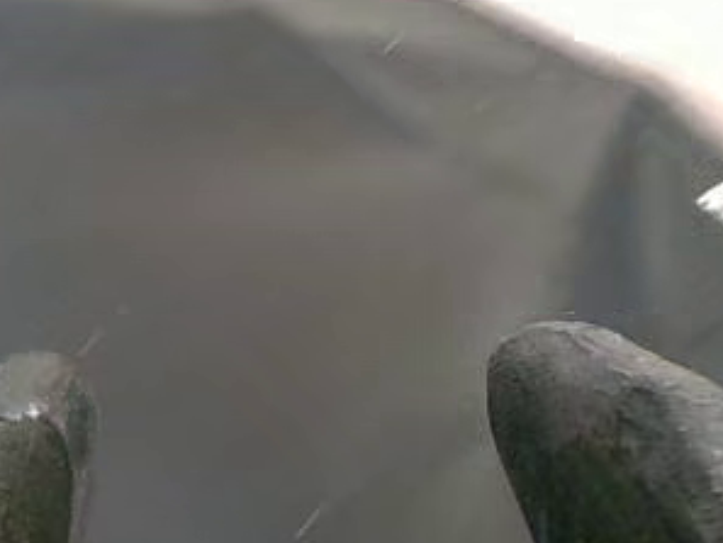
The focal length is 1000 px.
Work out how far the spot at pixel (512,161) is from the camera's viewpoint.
9.8 inches from the camera.
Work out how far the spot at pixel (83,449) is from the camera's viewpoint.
3.6 inches from the camera.
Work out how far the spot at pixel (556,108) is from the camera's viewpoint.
10.6 inches from the camera.
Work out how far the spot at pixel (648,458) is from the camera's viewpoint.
2.9 inches from the camera.
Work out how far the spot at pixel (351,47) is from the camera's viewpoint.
10.8 inches from the camera.
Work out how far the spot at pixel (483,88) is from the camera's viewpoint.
10.7 inches from the camera.
